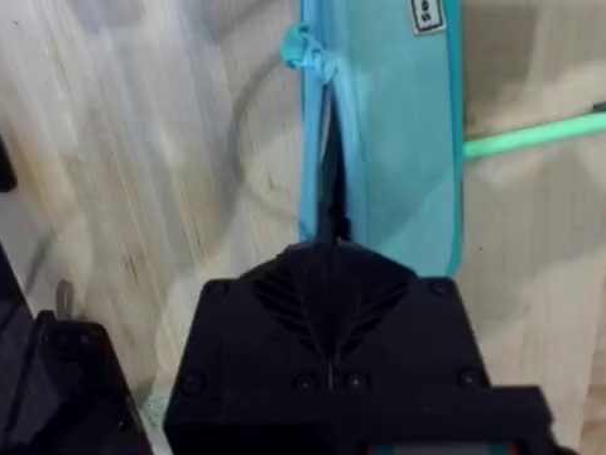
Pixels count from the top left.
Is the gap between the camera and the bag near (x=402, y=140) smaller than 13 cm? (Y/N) N
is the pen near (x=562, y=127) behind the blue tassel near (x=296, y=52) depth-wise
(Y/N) Y
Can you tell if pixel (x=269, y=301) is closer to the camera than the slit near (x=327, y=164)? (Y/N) Y
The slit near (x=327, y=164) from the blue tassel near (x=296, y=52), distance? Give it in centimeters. 4.9
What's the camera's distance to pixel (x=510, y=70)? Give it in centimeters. 24.6
